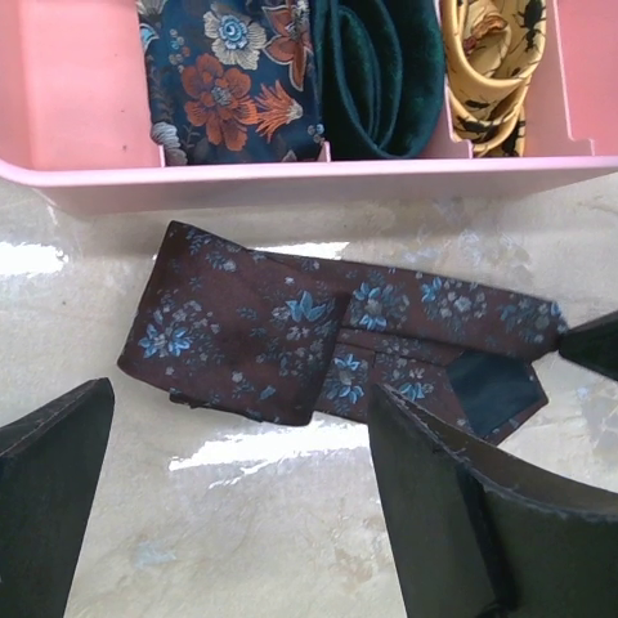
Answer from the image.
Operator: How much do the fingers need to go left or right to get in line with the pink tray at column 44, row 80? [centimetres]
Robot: left: 9.6 centimetres
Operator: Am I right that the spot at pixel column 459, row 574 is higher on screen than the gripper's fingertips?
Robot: no
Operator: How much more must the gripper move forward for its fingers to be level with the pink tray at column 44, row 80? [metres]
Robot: 0.159 metres
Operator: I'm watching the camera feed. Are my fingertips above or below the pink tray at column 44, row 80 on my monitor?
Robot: below
